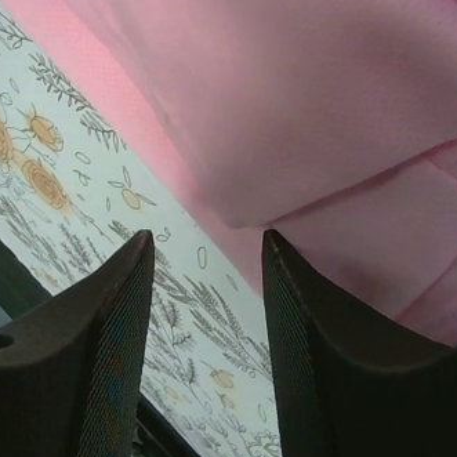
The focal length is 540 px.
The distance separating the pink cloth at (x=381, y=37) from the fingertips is 3.2 in.
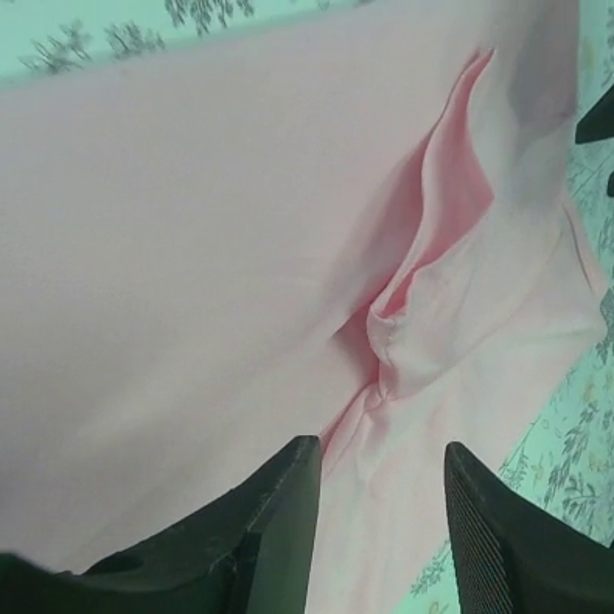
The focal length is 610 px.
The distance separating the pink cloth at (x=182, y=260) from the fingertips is 3.4 in.
